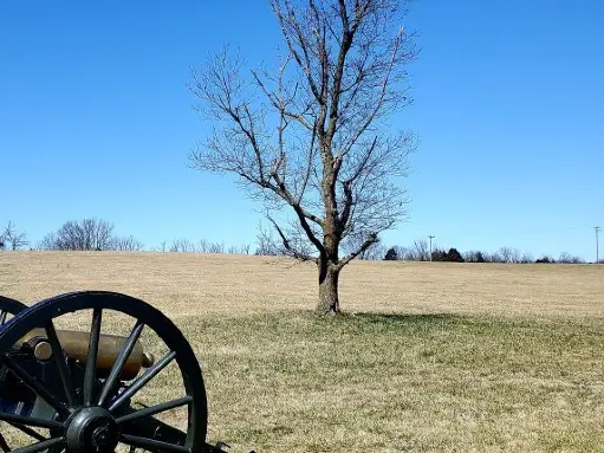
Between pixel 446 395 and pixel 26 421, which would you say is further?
pixel 446 395

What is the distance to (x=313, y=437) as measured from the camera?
802cm

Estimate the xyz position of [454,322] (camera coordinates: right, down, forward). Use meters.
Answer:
(4.04, 2.57, 20.35)

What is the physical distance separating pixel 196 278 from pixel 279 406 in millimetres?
31831

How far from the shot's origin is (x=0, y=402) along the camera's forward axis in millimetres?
4434

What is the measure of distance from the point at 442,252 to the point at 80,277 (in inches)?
1543

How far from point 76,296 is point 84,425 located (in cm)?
76

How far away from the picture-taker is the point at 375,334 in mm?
17077

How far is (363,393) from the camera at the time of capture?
1067 cm

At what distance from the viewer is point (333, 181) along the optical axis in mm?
19163

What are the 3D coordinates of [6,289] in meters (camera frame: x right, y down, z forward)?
(-12.39, 2.63, 30.39)

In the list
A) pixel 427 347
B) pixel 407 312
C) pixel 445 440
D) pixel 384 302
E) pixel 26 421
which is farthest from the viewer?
pixel 384 302

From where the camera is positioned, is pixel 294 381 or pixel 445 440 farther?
pixel 294 381

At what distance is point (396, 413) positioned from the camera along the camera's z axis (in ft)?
30.5

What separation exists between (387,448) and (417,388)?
3.61m

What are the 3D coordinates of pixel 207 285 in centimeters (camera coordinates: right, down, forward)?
(-455, 285, 3562)

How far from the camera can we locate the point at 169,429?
4775 millimetres

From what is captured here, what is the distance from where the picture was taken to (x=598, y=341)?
16.7 m

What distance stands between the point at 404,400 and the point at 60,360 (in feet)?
22.6

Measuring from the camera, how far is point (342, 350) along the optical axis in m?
14.7

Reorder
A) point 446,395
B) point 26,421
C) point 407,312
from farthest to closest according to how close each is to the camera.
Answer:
point 407,312, point 446,395, point 26,421

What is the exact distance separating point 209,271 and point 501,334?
31773 mm

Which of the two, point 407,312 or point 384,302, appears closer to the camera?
point 407,312
